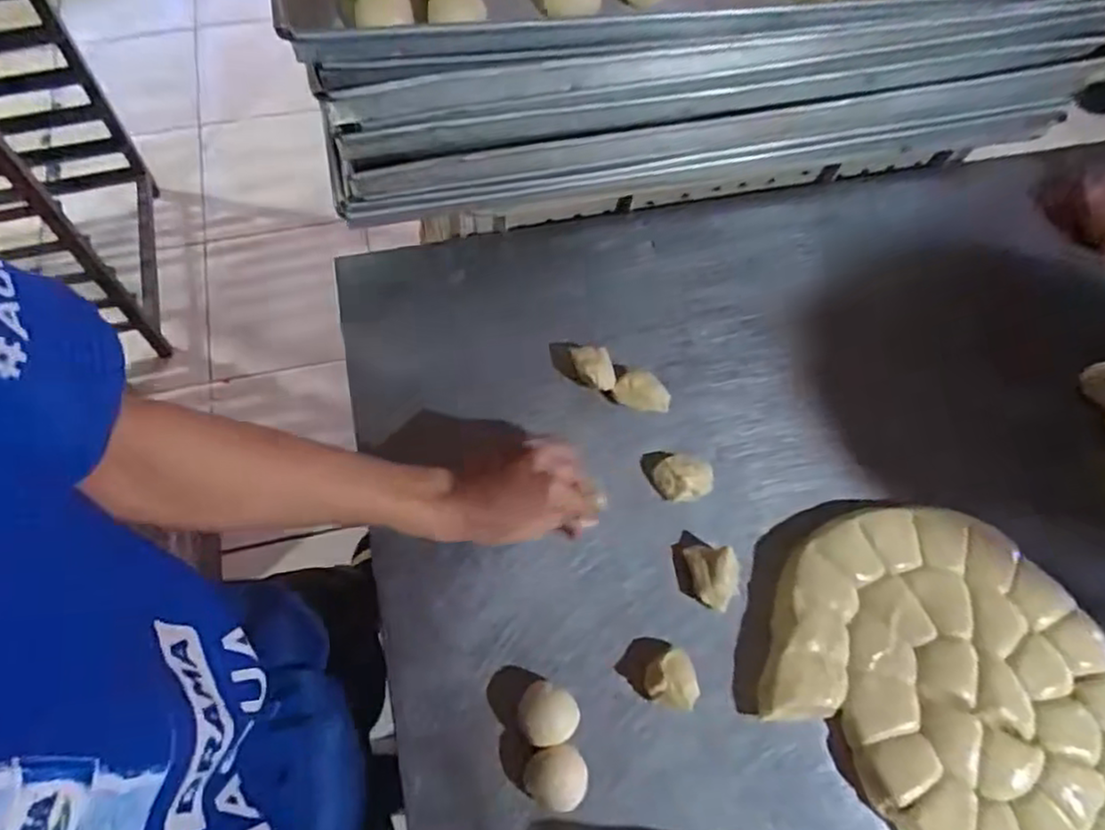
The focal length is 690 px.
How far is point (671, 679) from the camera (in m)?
0.499
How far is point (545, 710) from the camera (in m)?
0.491
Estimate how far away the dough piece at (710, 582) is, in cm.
54.8
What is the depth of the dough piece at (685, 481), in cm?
58.6
